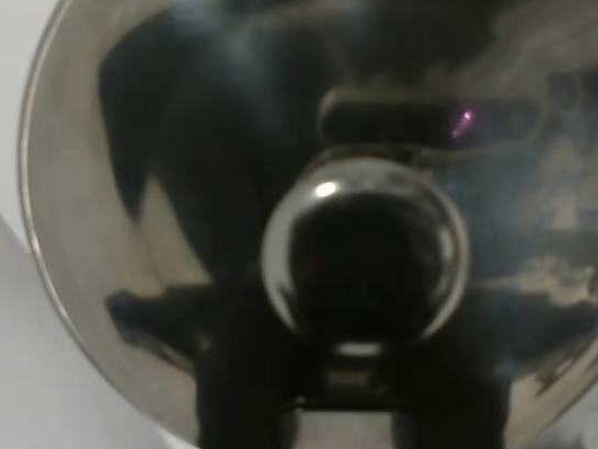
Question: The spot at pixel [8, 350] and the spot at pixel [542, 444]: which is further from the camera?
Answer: the spot at pixel [8, 350]

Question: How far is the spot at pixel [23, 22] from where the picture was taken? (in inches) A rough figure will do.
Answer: roughly 12 inches

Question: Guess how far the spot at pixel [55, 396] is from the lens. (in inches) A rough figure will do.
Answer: roughly 19 inches

